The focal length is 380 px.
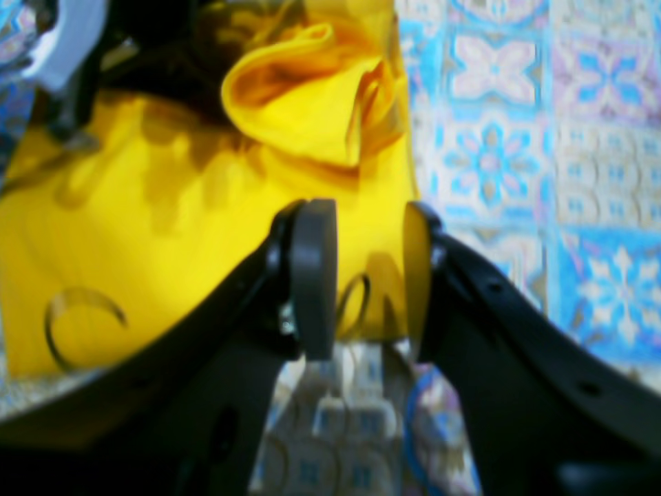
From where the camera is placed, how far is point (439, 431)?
0.671 feet

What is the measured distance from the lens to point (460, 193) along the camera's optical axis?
0.248 metres

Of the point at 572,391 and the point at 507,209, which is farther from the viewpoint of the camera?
the point at 507,209

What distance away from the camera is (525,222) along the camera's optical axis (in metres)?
0.240

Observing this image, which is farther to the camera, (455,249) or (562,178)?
(562,178)

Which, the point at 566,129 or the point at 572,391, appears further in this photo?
the point at 566,129

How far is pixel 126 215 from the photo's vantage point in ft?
0.703

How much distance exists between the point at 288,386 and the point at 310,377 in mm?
13

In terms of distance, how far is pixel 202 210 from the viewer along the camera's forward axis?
216mm

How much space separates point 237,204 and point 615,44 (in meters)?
0.321

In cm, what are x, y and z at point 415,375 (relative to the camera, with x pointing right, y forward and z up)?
(4.9, 21.5, -7.4)

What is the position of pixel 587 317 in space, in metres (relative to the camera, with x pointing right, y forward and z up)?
(0.159, 0.219, -0.043)

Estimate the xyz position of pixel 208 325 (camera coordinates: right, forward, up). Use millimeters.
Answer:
(-23, 74, -15)

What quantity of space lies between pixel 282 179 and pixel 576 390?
0.188m

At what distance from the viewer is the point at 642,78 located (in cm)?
27.1

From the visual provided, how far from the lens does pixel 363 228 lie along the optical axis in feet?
0.672

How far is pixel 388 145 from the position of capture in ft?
0.730

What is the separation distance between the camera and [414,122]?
0.267 meters

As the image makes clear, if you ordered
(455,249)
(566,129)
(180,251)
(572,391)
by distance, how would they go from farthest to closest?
(566,129) > (180,251) > (455,249) > (572,391)

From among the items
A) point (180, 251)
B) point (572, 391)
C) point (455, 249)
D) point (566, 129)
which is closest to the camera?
point (572, 391)

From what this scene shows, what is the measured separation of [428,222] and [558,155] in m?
0.217

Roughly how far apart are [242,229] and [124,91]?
124 millimetres

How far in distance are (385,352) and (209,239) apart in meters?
0.118
